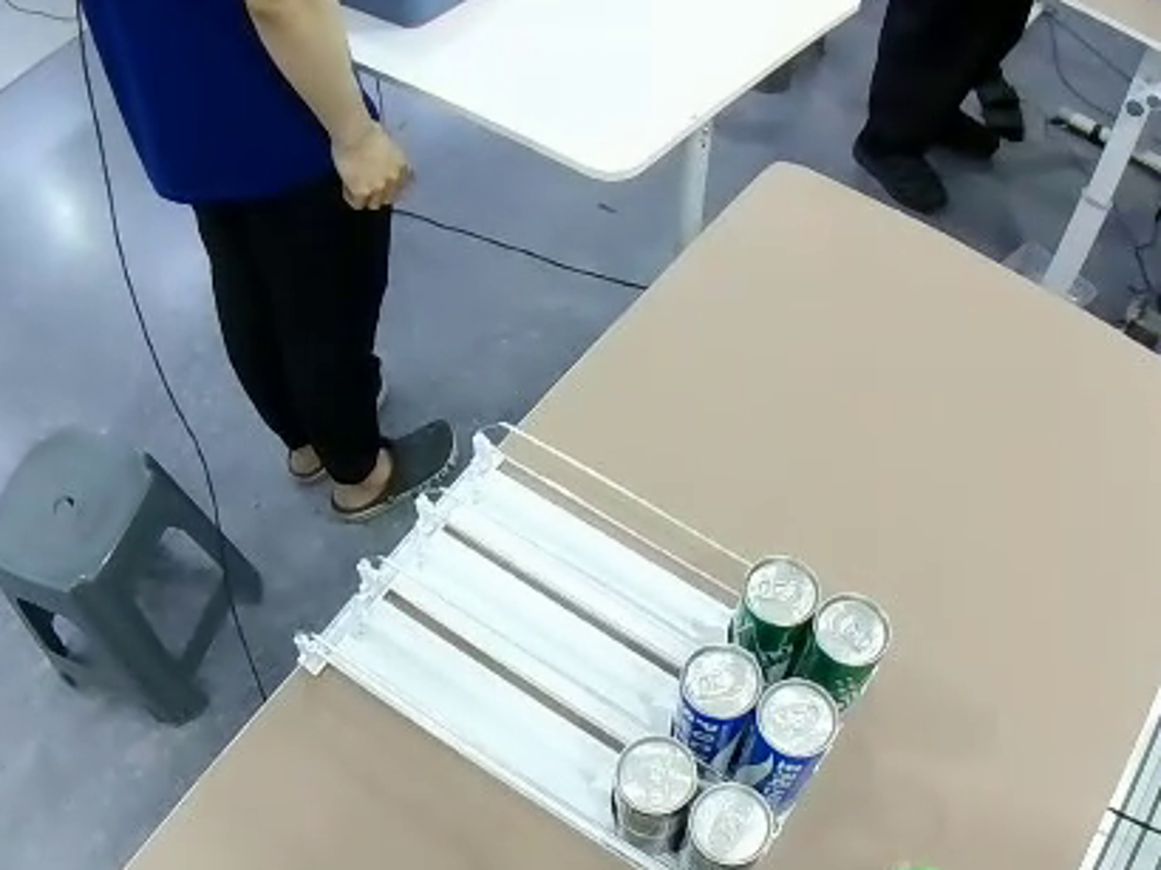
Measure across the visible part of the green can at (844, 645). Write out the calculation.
Actual span ≈ 4.8 cm
Endpoints: (813, 625), (874, 665)
Span in the image = √((874 − 813)² + (665 − 625)²) = 73 px
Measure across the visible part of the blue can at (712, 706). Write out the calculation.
Actual span ≈ 4.6 cm
Endpoints: (680, 697), (751, 718)
Span in the image = √((751 − 680)² + (718 − 697)²) = 74 px
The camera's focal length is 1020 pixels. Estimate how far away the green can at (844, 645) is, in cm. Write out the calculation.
Distance from the camera = focal length × actual span ÷ span in the image = 1020 × 4.8 ÷ 73 = 67.1 cm
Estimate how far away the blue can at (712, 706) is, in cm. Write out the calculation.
Distance from the camera = focal length × actual span ÷ span in the image = 1020 × 4.6 ÷ 74 = 63.4 cm
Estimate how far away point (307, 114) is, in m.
1.07
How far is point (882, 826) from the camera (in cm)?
73.1
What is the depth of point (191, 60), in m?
0.94
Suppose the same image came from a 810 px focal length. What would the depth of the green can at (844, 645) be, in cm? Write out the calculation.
Distance from the camera = focal length × actual span ÷ span in the image = 810 × 4.8 ÷ 73 = 53.3 cm
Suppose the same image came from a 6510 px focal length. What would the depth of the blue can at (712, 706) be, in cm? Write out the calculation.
Distance from the camera = focal length × actual span ÷ span in the image = 6510 × 4.6 ÷ 74 = 404.7 cm
